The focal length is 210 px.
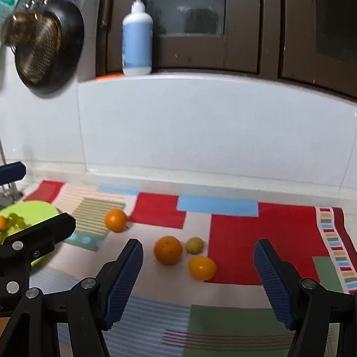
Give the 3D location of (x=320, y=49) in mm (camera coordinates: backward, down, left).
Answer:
(-301, -280, -291)

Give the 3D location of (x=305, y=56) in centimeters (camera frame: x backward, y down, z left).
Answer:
(-31.7, -25.9, -25.6)

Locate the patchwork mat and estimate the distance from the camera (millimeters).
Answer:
(229, 324), 193 millimeters

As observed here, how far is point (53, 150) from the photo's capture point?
0.47 meters

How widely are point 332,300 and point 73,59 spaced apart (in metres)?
0.49

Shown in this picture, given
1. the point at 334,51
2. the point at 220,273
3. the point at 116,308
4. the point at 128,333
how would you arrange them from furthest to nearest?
1. the point at 334,51
2. the point at 220,273
3. the point at 128,333
4. the point at 116,308

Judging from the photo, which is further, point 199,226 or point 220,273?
point 199,226

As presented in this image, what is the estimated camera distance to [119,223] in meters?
0.33

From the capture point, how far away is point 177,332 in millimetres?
189

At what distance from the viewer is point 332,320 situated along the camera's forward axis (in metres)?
0.05

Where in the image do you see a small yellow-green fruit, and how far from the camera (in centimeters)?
[195, 245], 29.4 centimeters

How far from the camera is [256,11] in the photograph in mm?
300

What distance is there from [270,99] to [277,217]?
0.22m

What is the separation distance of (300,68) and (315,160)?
0.644ft

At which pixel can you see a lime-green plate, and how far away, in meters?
(36, 208), 0.369 meters

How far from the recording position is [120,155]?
1.425 feet

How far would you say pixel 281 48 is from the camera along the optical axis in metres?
0.33

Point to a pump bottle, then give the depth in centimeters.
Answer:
(137,41), 32.6 centimeters

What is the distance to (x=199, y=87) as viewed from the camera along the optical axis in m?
0.34

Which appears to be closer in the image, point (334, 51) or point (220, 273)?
point (220, 273)

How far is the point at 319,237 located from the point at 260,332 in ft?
0.73
